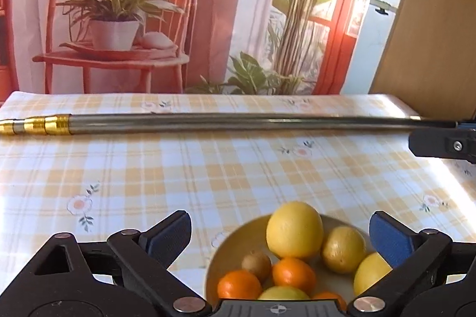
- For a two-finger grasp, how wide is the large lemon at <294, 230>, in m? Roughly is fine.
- 0.05 meters
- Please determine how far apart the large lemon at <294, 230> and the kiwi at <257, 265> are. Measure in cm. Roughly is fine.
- 5 centimeters
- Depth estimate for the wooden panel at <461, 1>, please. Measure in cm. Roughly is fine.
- 62 centimeters
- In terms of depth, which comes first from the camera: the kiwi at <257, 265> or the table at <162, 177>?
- The kiwi
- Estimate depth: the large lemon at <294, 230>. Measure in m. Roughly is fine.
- 0.26 meters
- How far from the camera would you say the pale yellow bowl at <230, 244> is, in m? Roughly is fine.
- 0.27 meters
